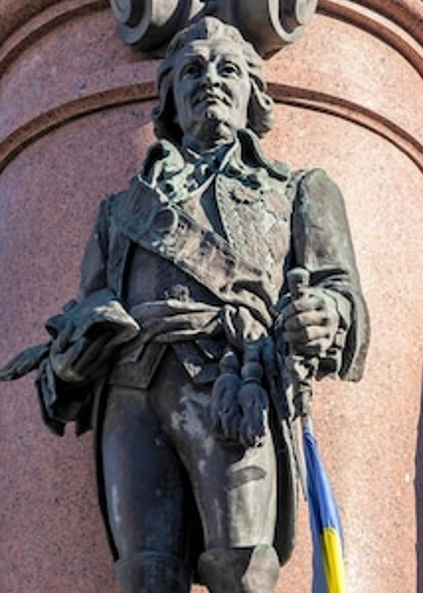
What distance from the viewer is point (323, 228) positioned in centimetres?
1058

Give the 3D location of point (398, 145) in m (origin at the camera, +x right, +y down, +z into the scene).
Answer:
(0.62, -0.51, 11.83)

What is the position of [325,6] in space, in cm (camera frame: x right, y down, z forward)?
(38, -97, 1183)

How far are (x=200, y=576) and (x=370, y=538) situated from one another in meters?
1.05

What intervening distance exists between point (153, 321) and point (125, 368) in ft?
0.58

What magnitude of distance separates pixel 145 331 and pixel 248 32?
4.94 feet

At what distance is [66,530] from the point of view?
36.2 feet

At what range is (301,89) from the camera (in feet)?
38.1

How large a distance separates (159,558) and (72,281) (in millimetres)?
1448

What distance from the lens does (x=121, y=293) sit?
415 inches

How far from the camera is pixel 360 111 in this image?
11.7m

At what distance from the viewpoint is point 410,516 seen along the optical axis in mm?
11326

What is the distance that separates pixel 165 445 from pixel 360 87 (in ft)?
6.11

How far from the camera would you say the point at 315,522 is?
1037cm

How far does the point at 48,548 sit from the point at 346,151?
170cm

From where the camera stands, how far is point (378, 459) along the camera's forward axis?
36.9 ft

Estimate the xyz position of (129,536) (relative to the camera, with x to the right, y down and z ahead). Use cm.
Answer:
(-24, 70, 1031)

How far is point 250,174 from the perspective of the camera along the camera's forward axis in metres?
10.7
